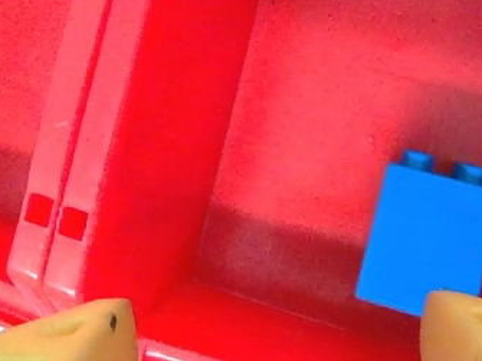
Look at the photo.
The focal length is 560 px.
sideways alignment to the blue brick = 4 centimeters to the right
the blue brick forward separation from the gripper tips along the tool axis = 5 centimeters
